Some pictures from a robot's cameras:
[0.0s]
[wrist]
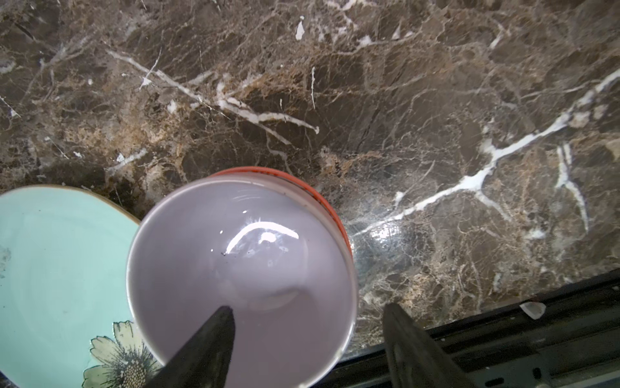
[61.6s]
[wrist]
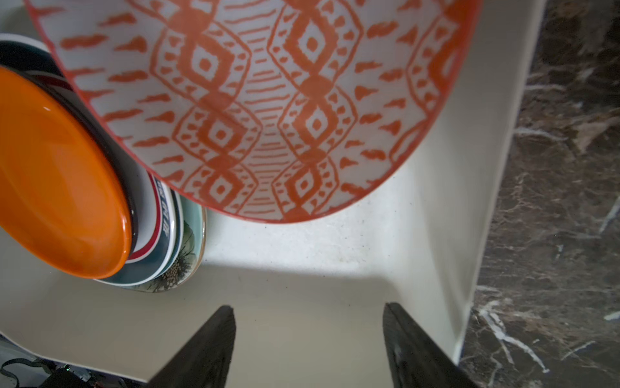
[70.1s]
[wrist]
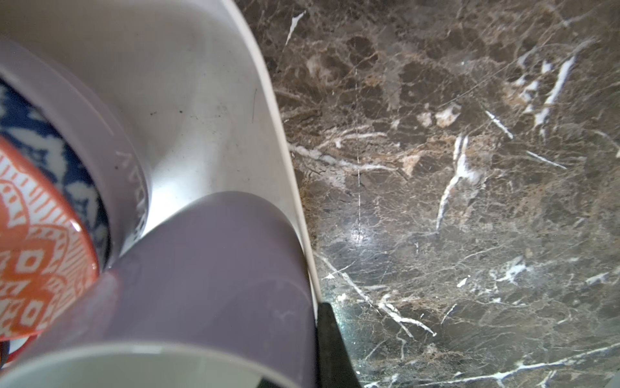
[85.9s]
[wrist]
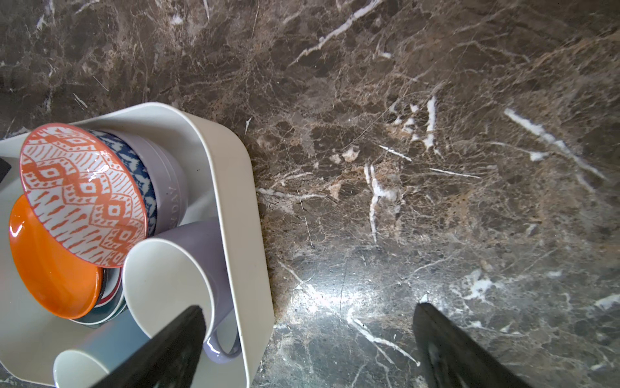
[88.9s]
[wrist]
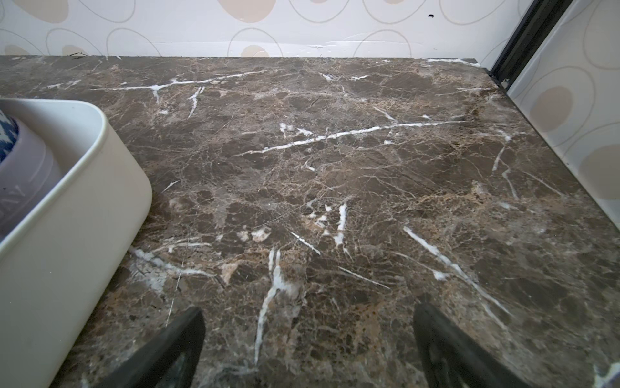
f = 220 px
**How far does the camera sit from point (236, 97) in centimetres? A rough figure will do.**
30

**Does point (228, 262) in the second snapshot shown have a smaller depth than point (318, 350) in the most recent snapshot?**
nope

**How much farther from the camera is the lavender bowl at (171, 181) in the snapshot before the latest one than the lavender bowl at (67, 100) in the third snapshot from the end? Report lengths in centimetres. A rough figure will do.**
13

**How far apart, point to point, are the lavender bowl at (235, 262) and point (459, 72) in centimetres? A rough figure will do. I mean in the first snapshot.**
20

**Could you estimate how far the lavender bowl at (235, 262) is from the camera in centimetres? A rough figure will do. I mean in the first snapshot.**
15

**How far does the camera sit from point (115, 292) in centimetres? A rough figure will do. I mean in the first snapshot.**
20

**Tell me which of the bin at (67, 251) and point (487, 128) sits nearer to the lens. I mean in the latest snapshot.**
bin at (67, 251)

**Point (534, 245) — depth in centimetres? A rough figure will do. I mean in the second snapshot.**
14

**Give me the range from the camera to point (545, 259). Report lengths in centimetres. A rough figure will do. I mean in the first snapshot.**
18

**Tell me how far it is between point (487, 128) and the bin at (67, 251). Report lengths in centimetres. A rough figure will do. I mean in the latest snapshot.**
39

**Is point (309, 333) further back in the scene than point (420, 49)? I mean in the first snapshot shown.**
nope

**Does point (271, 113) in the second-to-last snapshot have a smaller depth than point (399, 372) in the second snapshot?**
nope

